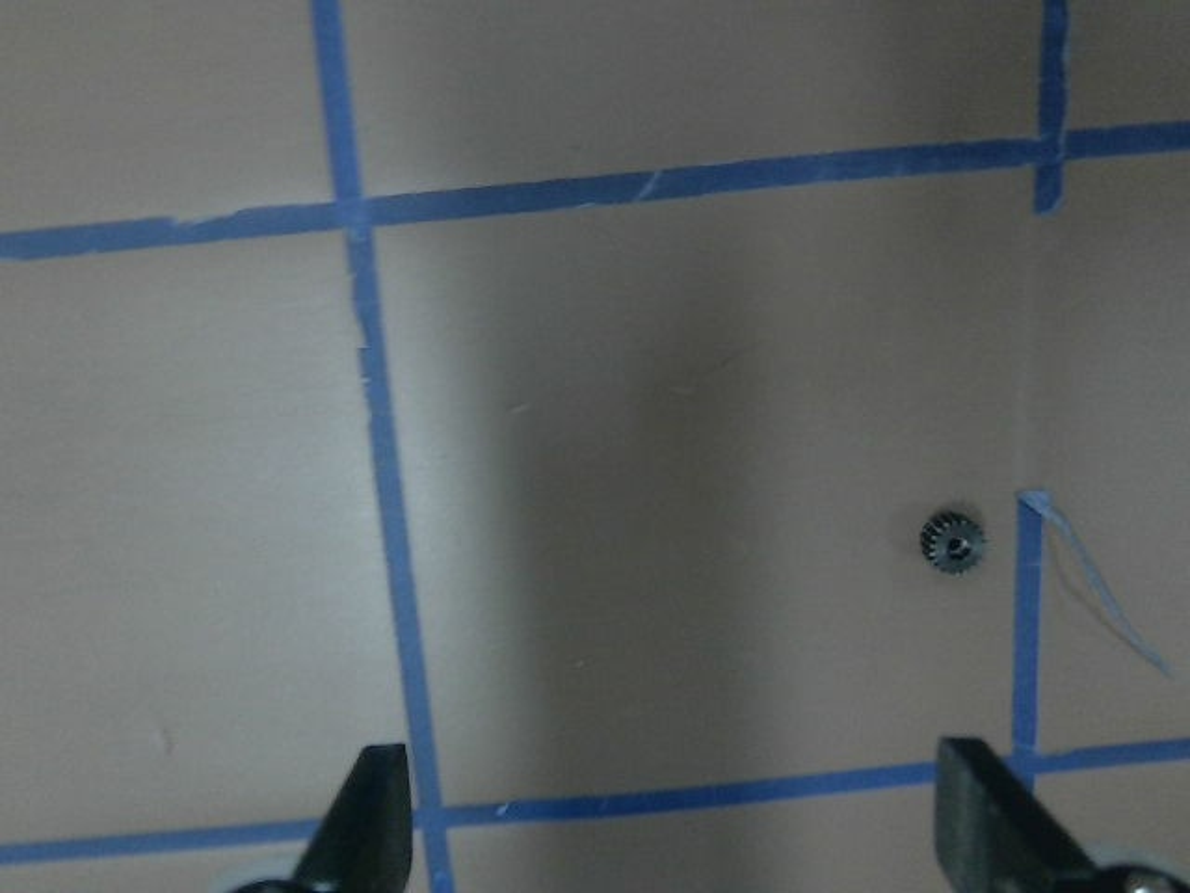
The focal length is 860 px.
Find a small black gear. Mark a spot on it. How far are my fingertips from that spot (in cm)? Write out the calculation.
Where the fingertips would meet: pixel (666, 759), depth ≈ 16.0 cm
Small black gear: pixel (952, 538), depth ≈ 32.6 cm
Forward = object depth - fingertip depth = 32.6 - 16.0 = 16.6 cm
Right of the fingertips ≈ 12.1 cm
Down from the fingertips ≈ -2.4 cm
Total distance = √(forward² + right² + down²) = √(16.6² + 12.1² + (-2.4)²) = 20.7 cm
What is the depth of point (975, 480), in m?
0.326
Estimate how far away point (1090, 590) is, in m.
0.335
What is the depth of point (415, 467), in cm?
32.6
